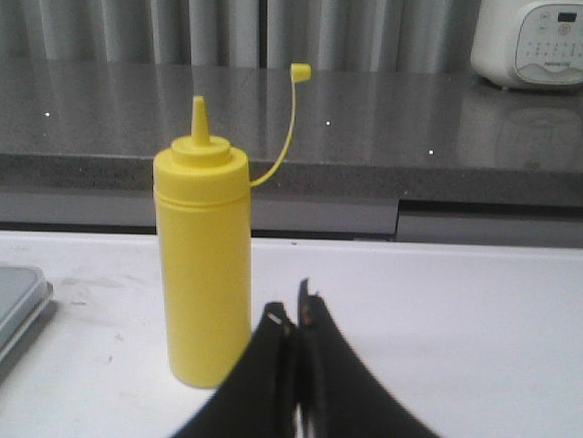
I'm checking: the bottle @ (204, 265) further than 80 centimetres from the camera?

no

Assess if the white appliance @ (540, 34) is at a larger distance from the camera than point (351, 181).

yes

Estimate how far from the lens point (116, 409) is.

That's 34.2 centimetres.

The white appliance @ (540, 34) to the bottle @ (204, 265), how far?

Approximately 73.0 centimetres.

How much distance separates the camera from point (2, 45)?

Depth: 108.3 centimetres.

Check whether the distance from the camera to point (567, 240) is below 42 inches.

yes

